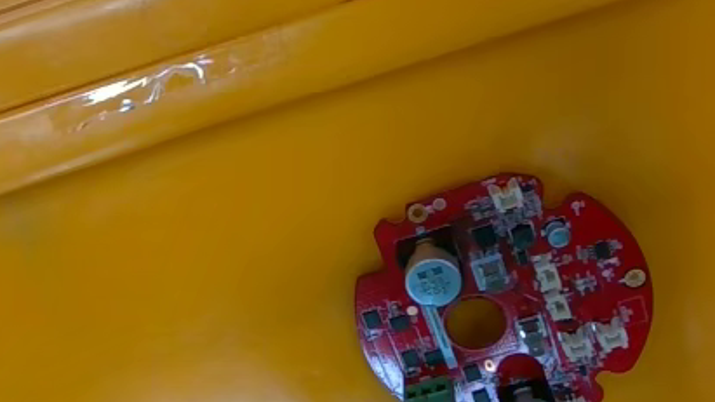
Question: Judging by the image, how wide do you think the circuit board seen at (571, 294) is?
Answer: I'd estimate 90 millimeters.

Question: Distance of the circuit board seen at (571, 294) from the lens?
Answer: 209 millimeters from the camera.

